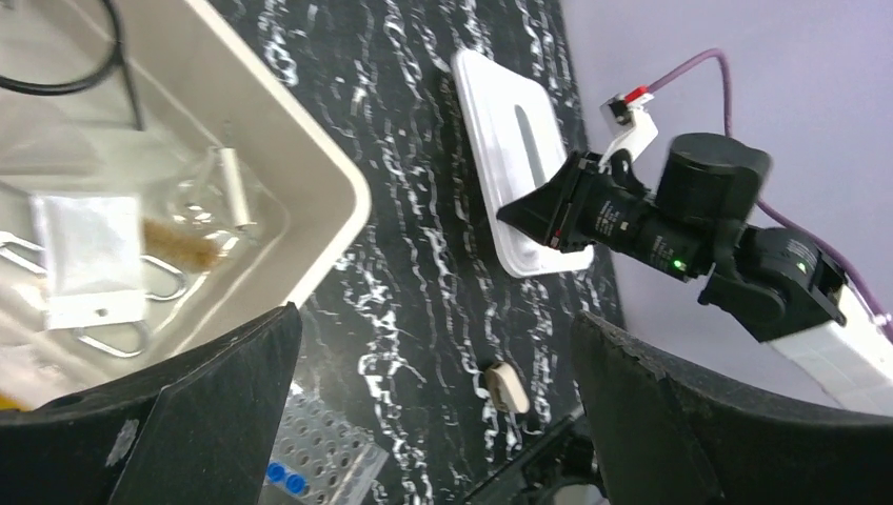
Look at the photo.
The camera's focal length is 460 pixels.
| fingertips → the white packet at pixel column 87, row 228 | 11.5 inches. |
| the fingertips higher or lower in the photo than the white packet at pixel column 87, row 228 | Lower. |
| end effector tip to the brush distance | 11.9 inches. |
